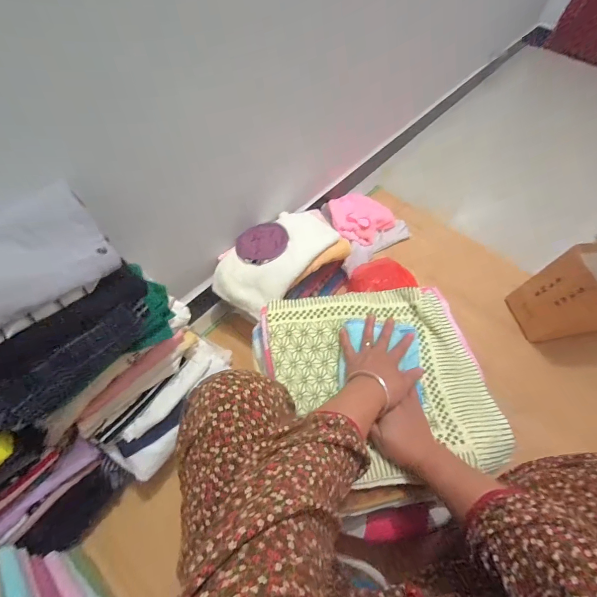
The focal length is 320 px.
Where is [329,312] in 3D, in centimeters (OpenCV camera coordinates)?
(5.5, 2.6, 57.6)

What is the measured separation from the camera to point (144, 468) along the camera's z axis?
601mm

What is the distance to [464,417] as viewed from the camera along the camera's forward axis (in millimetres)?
501

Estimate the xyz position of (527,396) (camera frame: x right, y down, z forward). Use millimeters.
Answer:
(859, 368, 1191)

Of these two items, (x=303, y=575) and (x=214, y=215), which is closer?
(x=303, y=575)

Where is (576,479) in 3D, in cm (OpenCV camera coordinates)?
(32.5, 21.2, 37.1)

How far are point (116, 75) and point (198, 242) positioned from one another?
386 mm

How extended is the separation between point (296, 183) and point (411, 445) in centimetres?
83.1

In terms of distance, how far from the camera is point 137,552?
0.682 m

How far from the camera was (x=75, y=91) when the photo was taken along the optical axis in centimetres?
63.0

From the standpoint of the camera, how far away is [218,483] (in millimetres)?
321

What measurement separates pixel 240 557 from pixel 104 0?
36.43 inches

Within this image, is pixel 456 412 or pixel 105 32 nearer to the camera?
pixel 456 412

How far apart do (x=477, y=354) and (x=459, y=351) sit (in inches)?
34.19

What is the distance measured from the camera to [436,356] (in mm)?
552

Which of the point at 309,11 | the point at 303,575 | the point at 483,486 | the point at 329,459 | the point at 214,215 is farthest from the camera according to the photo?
the point at 309,11

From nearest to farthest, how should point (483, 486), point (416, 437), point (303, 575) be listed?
point (303, 575) < point (483, 486) < point (416, 437)

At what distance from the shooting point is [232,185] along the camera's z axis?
0.863 metres

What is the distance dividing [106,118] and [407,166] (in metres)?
0.957

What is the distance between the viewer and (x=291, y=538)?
24.0 centimetres

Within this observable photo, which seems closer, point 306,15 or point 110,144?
point 110,144

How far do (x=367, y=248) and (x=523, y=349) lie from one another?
2.194ft

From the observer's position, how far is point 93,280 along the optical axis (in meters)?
0.439
